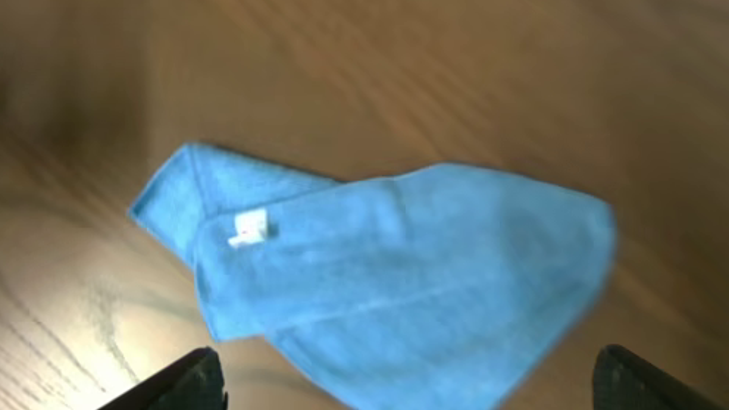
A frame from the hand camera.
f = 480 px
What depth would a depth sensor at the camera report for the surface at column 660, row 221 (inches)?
14.5 inches
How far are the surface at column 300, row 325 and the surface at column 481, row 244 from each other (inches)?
5.7 inches
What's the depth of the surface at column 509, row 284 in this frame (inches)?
13.8 inches
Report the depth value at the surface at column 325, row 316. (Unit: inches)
13.5 inches
